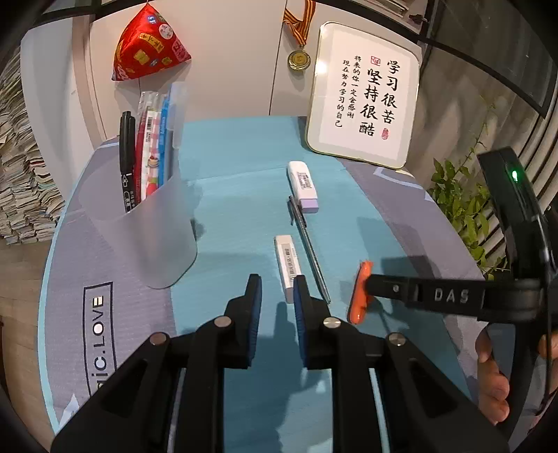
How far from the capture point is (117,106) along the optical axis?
0.396 m

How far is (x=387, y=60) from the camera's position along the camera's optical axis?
247 mm

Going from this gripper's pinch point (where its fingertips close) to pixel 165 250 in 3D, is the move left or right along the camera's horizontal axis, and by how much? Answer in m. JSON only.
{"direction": "left", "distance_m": 0.082}

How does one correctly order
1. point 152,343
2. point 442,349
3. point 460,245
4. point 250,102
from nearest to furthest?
point 152,343 < point 442,349 < point 460,245 < point 250,102

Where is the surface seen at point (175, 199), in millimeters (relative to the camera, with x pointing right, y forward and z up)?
(-68, 126, 18)

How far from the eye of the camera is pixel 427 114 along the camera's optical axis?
631 millimetres

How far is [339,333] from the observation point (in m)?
0.070

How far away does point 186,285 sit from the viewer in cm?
16.7

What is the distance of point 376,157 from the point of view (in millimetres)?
327

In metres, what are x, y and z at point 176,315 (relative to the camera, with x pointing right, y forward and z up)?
(-0.085, 0.149, -0.072)

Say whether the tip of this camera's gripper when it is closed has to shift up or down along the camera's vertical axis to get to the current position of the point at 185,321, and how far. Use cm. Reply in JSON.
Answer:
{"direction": "down", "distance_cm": 4.1}

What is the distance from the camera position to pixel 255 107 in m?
0.555

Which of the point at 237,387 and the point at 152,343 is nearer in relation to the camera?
the point at 152,343

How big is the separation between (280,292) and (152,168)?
0.141m

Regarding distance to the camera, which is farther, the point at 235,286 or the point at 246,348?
the point at 235,286

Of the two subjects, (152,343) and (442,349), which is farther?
(442,349)

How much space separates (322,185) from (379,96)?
7.67 inches

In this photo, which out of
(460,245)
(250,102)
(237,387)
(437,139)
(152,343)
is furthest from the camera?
(437,139)

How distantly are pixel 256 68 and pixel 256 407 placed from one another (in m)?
0.657

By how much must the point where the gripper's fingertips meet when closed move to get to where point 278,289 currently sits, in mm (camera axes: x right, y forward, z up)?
(-2, 48, -19)

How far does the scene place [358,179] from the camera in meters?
0.297

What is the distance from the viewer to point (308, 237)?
211 mm

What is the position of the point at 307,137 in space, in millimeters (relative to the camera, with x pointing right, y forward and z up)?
(42, 312, 141)

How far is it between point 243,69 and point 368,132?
1.266 feet

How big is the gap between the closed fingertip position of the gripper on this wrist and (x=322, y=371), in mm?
85

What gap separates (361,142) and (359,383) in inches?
13.60

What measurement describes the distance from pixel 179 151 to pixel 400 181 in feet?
1.194
